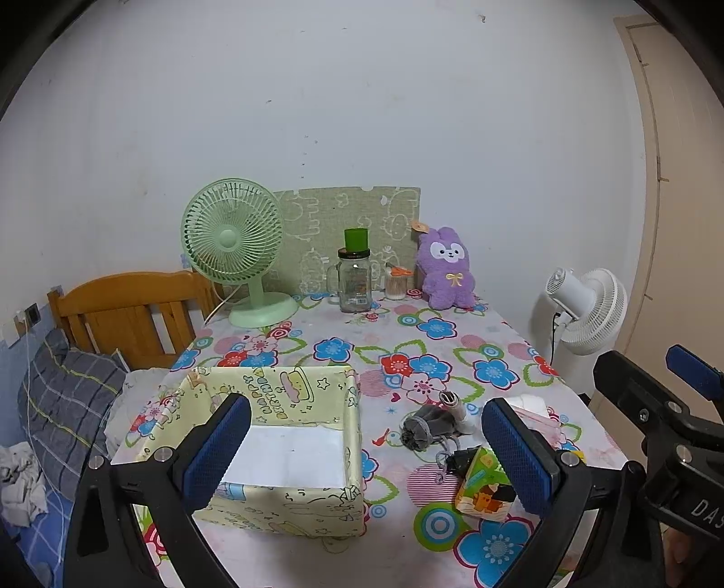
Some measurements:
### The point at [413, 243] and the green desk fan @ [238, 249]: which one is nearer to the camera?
The green desk fan @ [238, 249].

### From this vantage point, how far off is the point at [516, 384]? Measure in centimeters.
39.1 cm.

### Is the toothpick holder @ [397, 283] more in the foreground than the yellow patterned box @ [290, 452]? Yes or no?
No.

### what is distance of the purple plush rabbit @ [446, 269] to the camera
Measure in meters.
0.643 m.

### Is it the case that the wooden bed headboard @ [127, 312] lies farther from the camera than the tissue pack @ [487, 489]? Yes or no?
Yes.

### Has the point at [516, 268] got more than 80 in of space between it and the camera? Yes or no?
No.

